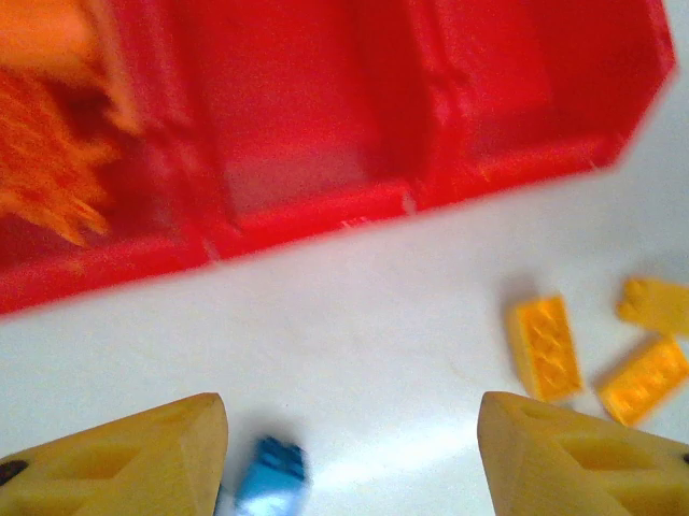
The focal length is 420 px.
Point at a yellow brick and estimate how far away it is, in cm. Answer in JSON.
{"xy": [654, 373], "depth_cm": 28.2}
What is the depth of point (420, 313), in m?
0.265
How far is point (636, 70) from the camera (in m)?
0.216
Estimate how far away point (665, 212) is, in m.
0.295
